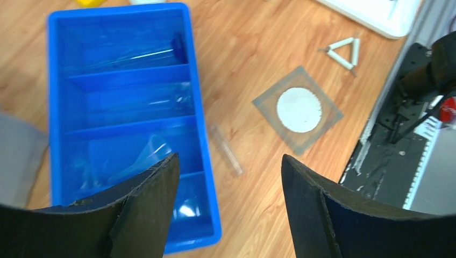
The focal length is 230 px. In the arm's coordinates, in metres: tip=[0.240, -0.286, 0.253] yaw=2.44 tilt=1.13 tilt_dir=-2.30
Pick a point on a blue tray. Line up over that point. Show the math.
Blue tray: at (200, 107)
Where the gripper would land: (219, 176)
Error right in the image ≈ -0.030 m
Error up in the image ≈ 0.088 m
Image right, in the arm's axes = (cos(yaw), sin(yaw)) = (cos(2.44), sin(2.44)) = (-0.764, 0.645)
Image up, in the arm's axes = (-sin(yaw), cos(yaw)) = (-0.645, -0.764)
Move = error right · image right + error up · image up = -0.030 · (-0.764, 0.645) + 0.088 · (-0.645, -0.764) = (-0.034, -0.087) m
New position = tip + move = (0.240, -0.286) + (-0.034, -0.087) = (0.206, -0.373) m
Distance to move = √((-0.034)² + (-0.087)²) = 0.093 m
Lined up already (within 0.02 m)? 0.093 ≥ 0.02, so no
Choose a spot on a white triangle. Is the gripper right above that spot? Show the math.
White triangle: at (339, 44)
Where the gripper would land: (219, 176)
Error right in the image ≈ 0.228 m
Error up in the image ≈ 0.257 m
Image right, in the arm's axes = (cos(yaw), sin(yaw)) = (cos(2.44), sin(2.44)) = (-0.764, 0.645)
Image up, in the arm's axes = (-sin(yaw), cos(yaw)) = (-0.645, -0.764)
Move = error right · image right + error up · image up = 0.228 · (-0.764, 0.645) + 0.257 · (-0.645, -0.764) = (-0.340, -0.049) m
New position = tip + move = (0.240, -0.286) + (-0.340, -0.049) = (-0.100, -0.335) m
Distance to move = √((-0.340)² + (-0.049)²) = 0.344 m
Lined up (within 0.02 m)? 0.344 ≥ 0.02, so no
